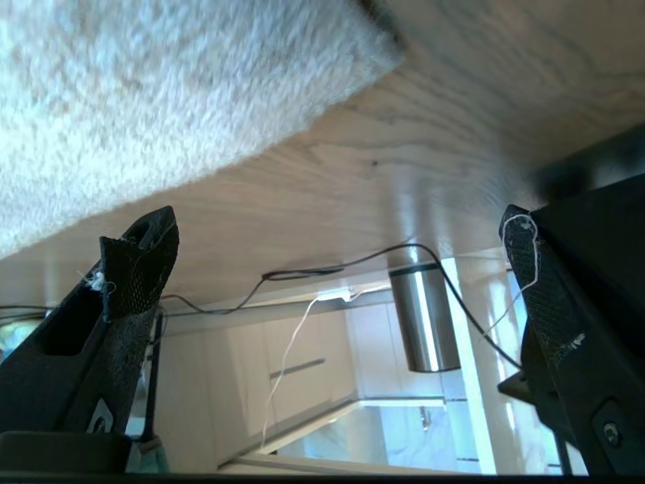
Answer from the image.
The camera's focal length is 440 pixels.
Can you tell how far the spot at pixel x=504, y=50 is from the camera? I need it in cm.
The spot at pixel x=504, y=50 sits about 23.9 cm away.

what is distance of the spot at pixel x=559, y=100 to the camera
I need it in cm.
Depth: 31.7 cm.

Say whether the spot at pixel x=486, y=27 is located less than 40 cm from the camera that shot this. True or false?
True.

Could you tell me how far apart the spot at pixel x=559, y=100 and the spot at pixel x=486, y=27 really are? I need it in cm.
roughly 13.7 cm

Is it the spot at pixel x=367, y=94 or the spot at pixel x=226, y=211 that's closer to the camera?
The spot at pixel x=367, y=94.

Distance of the spot at pixel x=228, y=284 from the lens? I need it in cm.
Estimated at 95.8 cm.

